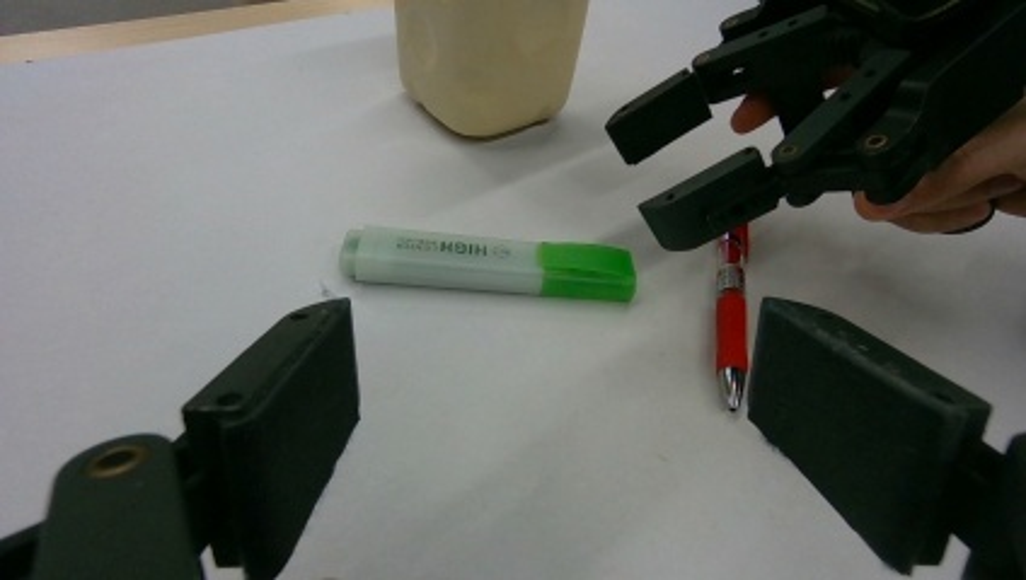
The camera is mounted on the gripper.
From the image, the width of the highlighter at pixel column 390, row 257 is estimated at 21 millimeters.
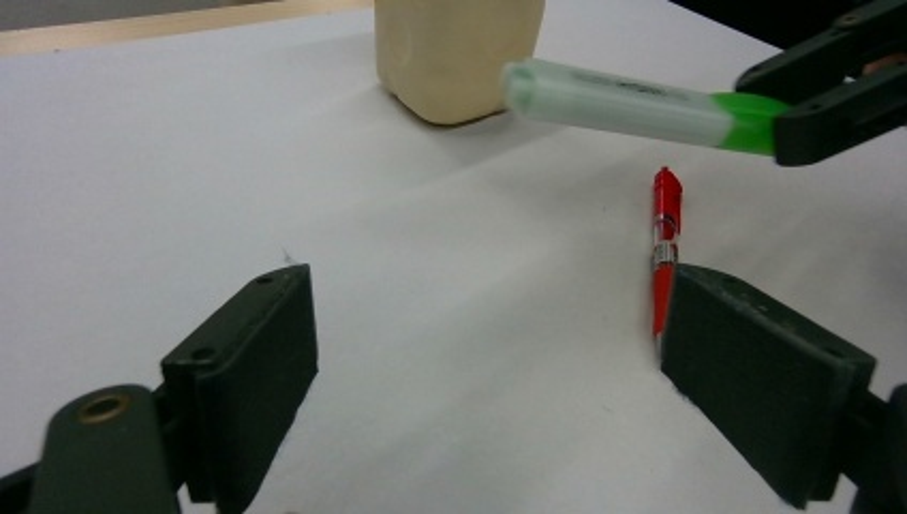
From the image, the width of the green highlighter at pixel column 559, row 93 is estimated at 19 millimeters.
